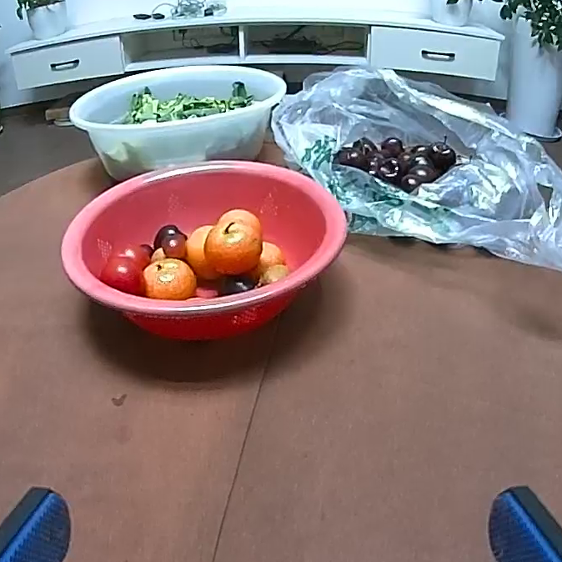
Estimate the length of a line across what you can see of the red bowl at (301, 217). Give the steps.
Physical span: about 18.1 cm
Edge pixels: (68, 276), (346, 226)
Apparent span = sqrt((346 - 68)^2 + (276 - 226)^2) = 282 px
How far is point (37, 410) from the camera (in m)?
0.292
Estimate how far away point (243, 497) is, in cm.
25.1
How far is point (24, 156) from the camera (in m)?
1.797
